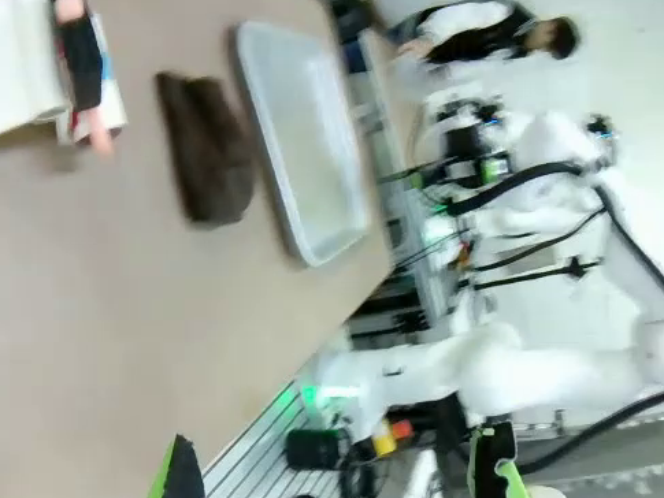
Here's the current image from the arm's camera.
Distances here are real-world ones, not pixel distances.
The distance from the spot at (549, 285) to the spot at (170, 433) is 3.51 meters.
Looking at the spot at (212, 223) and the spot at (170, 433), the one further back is the spot at (212, 223).
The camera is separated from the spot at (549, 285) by 3.45 meters.
